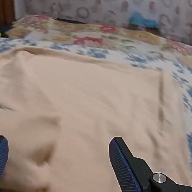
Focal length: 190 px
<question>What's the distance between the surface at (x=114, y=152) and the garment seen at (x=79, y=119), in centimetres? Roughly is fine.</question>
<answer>15</answer>
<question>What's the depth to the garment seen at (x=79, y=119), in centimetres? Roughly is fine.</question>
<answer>25</answer>
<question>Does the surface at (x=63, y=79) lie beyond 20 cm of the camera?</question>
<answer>yes</answer>
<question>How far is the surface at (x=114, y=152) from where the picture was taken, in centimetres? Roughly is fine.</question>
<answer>11</answer>
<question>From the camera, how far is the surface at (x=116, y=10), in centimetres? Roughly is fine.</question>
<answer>197</answer>
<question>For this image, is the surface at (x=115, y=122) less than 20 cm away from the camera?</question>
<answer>no</answer>
